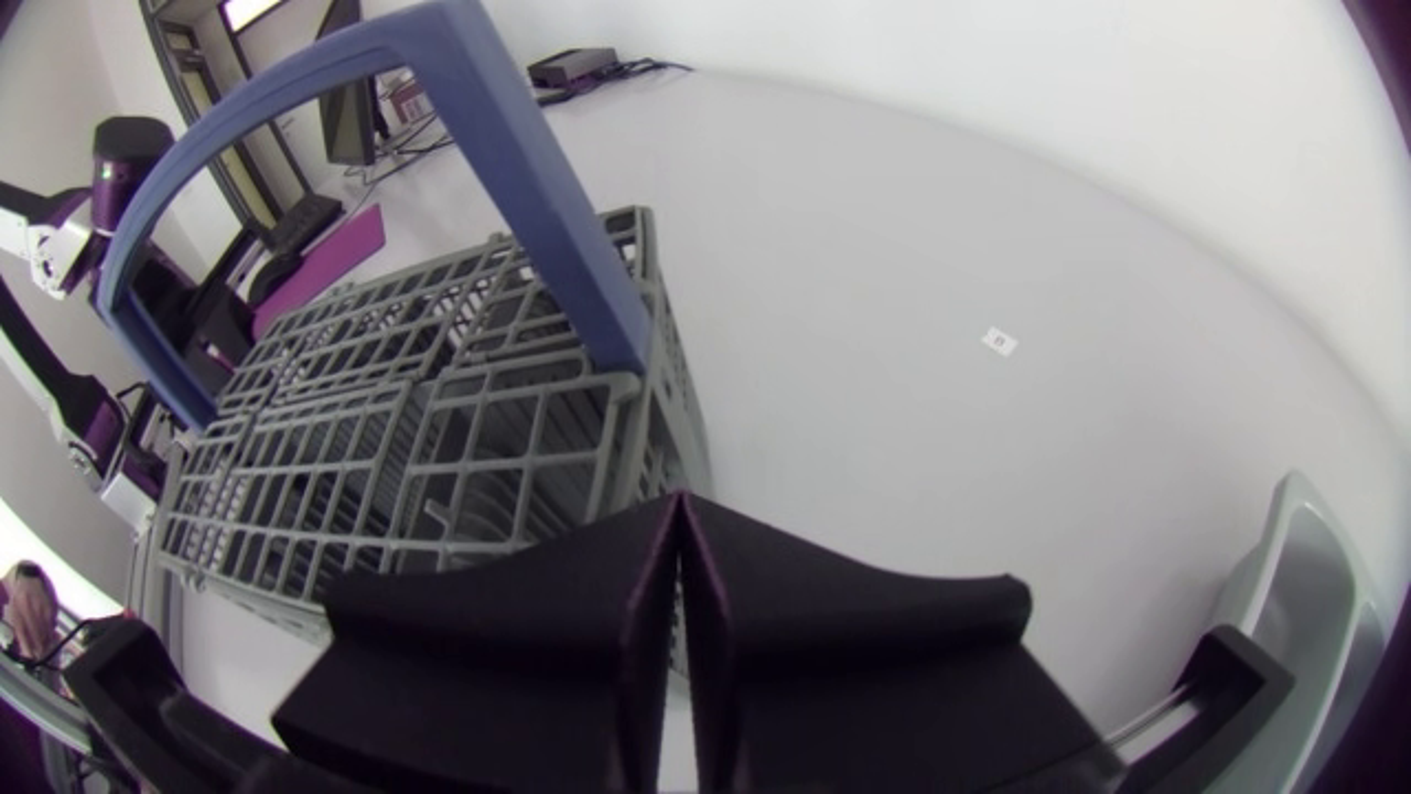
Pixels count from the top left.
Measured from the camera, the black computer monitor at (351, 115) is 0.68 m away.
